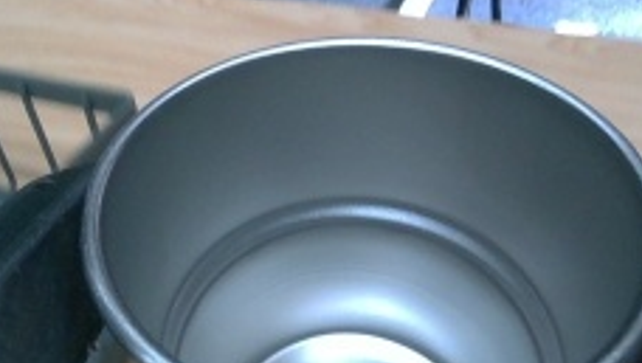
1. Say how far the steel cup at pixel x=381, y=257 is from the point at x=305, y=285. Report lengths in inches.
about 0.7 inches
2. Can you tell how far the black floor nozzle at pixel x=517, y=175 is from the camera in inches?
black floor nozzle not visible
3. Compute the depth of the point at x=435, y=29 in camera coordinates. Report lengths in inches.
about 16.5 inches
